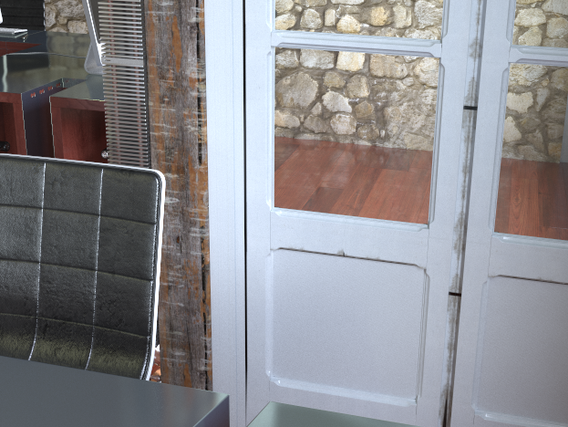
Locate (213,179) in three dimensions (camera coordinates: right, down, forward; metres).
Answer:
(-0.18, -0.09, 2.06)

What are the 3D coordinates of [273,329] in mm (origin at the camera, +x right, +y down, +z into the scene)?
(-28, 309, 2189)

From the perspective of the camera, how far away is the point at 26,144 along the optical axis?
10.6 ft

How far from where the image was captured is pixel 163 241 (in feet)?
7.08

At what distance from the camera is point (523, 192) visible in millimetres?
1857

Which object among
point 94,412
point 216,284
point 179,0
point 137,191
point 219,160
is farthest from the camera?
point 216,284

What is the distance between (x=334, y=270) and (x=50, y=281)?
2.26 feet

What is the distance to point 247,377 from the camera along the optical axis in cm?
225

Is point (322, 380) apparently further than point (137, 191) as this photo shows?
Yes

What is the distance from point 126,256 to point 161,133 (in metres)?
0.40

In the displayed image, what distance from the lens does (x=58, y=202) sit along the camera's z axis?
182 centimetres

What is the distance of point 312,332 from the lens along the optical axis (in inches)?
85.0

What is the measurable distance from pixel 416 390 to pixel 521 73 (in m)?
0.88

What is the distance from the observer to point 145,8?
1935 millimetres

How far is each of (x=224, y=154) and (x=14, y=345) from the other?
2.15 ft

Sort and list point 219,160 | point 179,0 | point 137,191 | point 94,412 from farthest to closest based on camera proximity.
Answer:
point 219,160 > point 179,0 > point 137,191 > point 94,412

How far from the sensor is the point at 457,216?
1935mm

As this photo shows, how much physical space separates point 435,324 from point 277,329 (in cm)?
43

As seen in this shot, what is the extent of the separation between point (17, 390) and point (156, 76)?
2.80 feet

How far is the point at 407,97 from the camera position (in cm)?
185

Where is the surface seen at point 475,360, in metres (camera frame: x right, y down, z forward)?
(0.48, 0.37, 2.04)

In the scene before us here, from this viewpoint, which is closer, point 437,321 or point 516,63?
point 516,63

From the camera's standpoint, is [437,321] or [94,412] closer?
[94,412]
